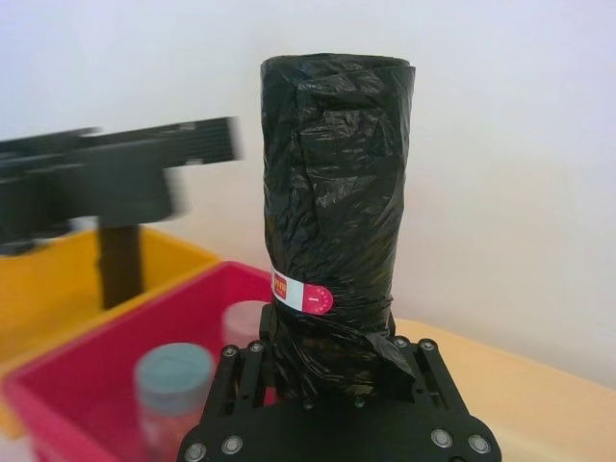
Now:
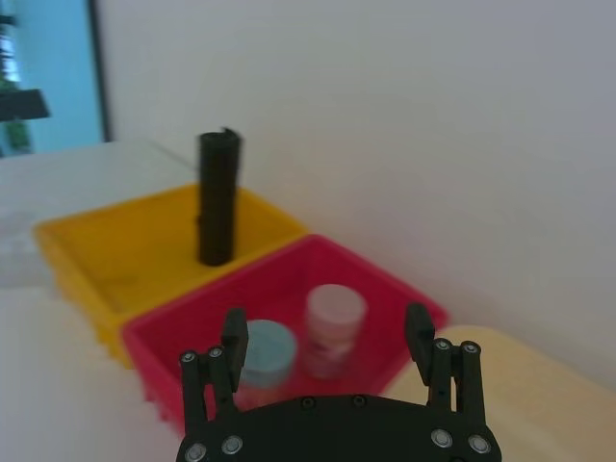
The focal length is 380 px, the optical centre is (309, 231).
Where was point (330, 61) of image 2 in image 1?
hidden
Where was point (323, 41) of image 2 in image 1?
hidden
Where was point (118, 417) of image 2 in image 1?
out of view
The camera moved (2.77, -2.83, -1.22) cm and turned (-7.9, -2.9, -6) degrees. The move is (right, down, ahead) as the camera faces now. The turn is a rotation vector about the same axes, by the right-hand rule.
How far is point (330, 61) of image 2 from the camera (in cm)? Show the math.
In image 1: hidden, so can't triangulate
Estimated depth ≈ 45.6 cm
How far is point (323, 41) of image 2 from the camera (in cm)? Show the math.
In image 1: hidden, so can't triangulate
Estimated depth ≈ 45.3 cm
